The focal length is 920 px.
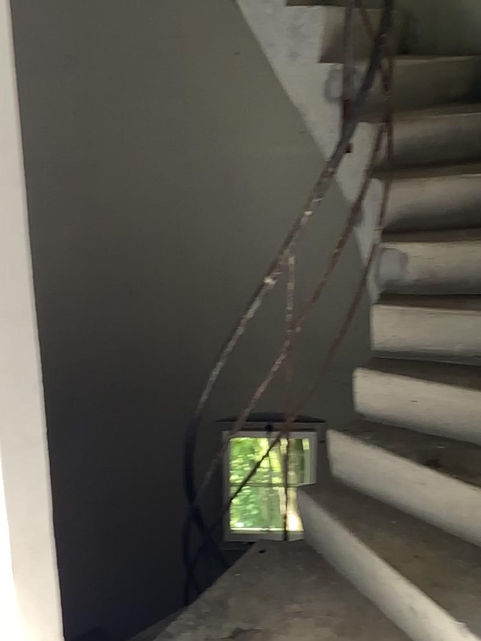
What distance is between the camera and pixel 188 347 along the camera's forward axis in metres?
4.62

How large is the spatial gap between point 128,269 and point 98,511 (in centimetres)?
122

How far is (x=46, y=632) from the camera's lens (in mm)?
2046

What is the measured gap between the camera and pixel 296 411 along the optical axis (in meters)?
4.70

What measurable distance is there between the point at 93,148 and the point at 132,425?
1.38 metres

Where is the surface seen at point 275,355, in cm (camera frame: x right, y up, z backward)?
(18, -18, -467)

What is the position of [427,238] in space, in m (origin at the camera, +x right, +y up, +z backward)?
(0.64, 0.28, -3.20)

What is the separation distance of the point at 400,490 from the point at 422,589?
1.40 feet

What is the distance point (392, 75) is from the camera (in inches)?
142

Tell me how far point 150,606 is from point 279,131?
2.55 metres

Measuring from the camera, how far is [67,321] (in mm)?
4269

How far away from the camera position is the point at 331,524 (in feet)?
9.59

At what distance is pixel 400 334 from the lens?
306 centimetres

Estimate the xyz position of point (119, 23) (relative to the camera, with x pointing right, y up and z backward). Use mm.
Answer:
(-528, 1298, -4039)

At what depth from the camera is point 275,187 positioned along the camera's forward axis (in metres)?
4.49

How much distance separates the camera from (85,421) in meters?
4.41
